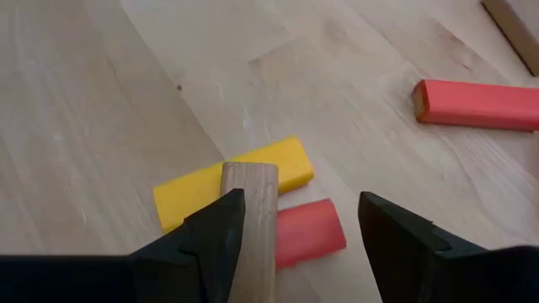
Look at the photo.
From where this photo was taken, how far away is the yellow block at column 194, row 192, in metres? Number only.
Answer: 0.122
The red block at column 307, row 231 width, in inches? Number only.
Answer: 1.1
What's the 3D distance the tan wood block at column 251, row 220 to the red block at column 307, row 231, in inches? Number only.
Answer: 1.0
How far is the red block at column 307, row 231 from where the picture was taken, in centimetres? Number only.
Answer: 11.5
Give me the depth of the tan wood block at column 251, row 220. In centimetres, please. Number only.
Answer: 10.8
